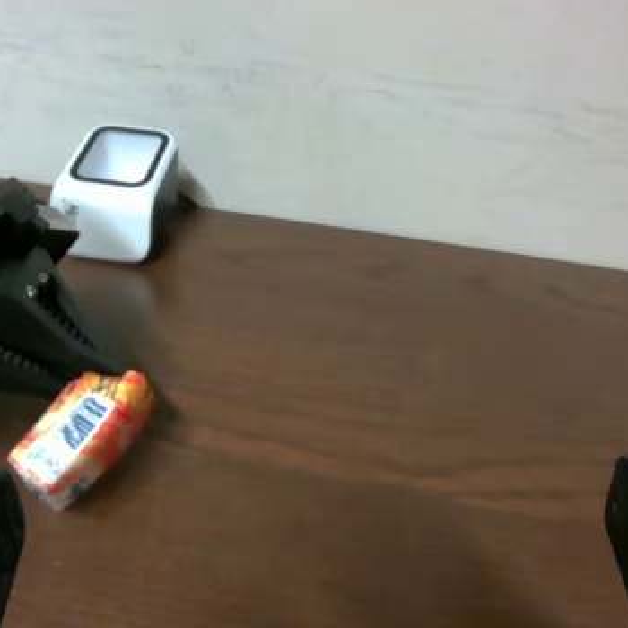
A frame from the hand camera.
Question: How far do I shift left or right to line up with the orange packet at <87, 429>?
Answer: Left by 9.7 cm

Question: How far in front of the end effector tip, along its axis, is the orange packet at <87, 429>?
Answer: 13.9 cm

